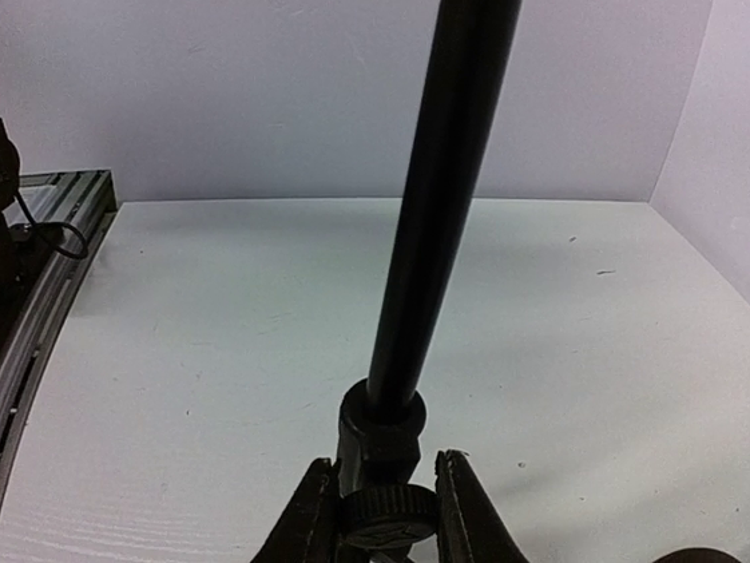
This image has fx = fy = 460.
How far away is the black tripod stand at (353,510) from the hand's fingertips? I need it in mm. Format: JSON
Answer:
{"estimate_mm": 13}
